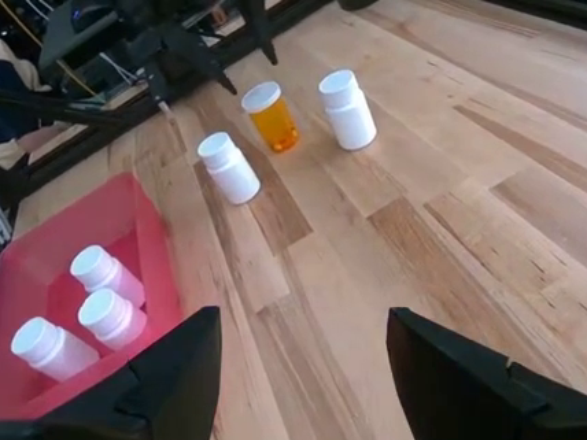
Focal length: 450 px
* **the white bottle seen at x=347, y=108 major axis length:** 8 centimeters
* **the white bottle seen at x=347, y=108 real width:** 4 centimeters
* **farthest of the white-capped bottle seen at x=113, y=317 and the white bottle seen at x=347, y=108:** The white bottle
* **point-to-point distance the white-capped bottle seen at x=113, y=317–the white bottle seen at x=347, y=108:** 28 centimeters
